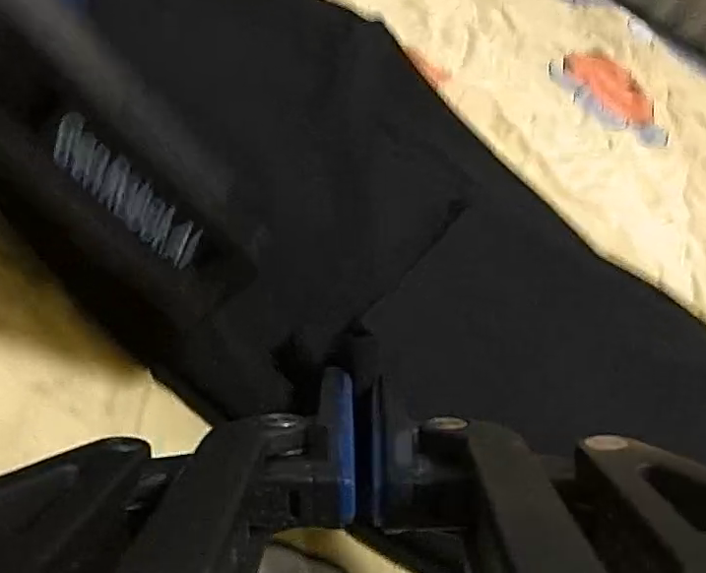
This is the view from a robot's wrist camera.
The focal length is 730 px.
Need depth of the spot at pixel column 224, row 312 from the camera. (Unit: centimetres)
The spot at pixel column 224, row 312 sits about 17.3 centimetres away.
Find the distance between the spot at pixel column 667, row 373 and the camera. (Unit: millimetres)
Looks like 240 millimetres.
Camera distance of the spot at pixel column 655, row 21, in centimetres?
It's 119.6 centimetres away.
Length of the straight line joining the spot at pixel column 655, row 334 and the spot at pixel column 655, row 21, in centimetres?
Straight line: 115.4 centimetres.
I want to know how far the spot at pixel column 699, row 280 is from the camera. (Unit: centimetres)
Around 35.2 centimetres.
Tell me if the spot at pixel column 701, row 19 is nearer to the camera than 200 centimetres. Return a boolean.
true
